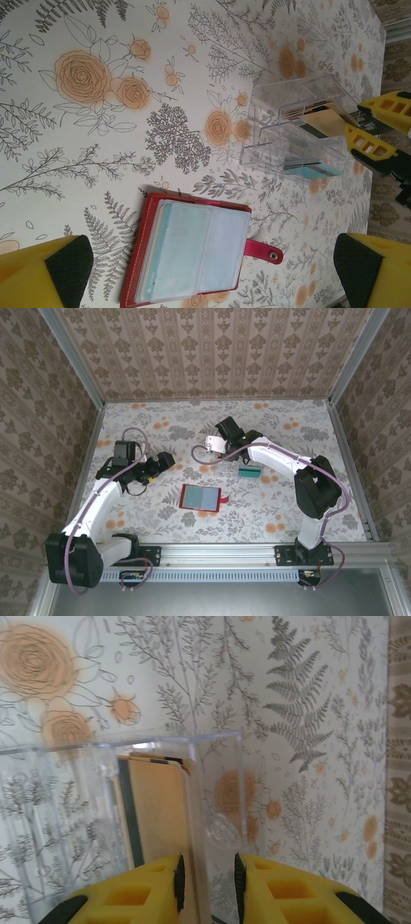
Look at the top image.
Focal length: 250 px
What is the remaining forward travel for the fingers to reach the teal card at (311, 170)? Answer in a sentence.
I'd say 251 millimetres.
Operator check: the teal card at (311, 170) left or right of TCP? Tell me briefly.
Should be right.
